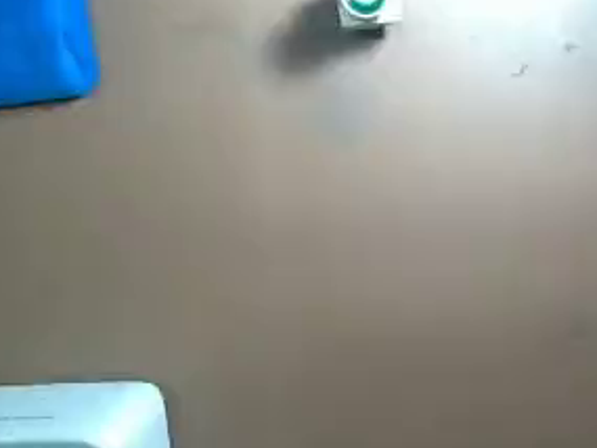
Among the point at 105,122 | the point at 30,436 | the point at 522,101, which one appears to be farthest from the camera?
the point at 105,122

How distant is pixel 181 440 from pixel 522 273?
27.3cm

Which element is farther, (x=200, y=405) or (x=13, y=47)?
(x=200, y=405)

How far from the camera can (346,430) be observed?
0.58 m

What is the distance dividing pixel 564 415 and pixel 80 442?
32.2 centimetres

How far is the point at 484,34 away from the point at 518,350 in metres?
0.22

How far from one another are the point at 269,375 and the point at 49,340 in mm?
157

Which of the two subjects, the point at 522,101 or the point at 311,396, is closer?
the point at 522,101

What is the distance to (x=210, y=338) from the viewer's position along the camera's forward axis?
1.899 feet

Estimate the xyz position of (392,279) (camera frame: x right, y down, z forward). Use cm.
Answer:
(6.5, 3.8, 55.4)

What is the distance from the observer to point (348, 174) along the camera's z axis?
0.55 meters

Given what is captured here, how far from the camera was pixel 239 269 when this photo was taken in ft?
1.86

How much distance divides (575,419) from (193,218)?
30.2 cm

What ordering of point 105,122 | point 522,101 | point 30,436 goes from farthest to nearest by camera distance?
1. point 105,122
2. point 522,101
3. point 30,436

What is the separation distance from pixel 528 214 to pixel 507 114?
0.226 ft

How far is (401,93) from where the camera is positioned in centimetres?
53.4

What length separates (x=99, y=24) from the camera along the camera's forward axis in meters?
0.55

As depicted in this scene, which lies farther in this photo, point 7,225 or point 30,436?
point 7,225

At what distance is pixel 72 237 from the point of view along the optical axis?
0.58 meters

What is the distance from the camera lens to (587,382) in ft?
1.79

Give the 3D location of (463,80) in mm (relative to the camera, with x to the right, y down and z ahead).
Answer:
(109, -94, 527)

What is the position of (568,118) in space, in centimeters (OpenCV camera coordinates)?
(17.8, -7.0, 52.1)

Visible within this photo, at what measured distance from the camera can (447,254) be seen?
54.6 centimetres
